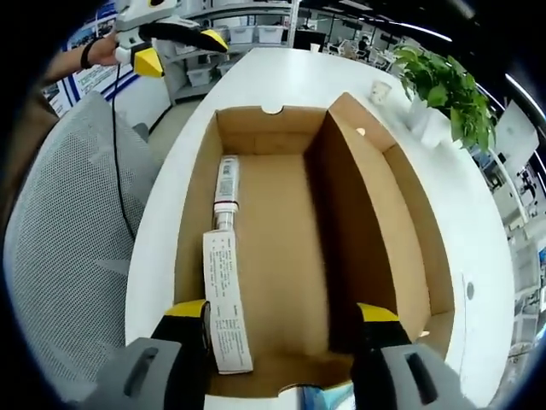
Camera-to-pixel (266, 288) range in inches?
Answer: 7.2 in
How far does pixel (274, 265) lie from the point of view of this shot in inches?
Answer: 7.7 in
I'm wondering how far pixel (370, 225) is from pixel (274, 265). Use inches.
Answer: 4.3 in
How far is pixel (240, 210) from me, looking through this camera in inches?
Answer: 8.7 in
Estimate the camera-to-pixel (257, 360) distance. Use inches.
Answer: 5.7 in
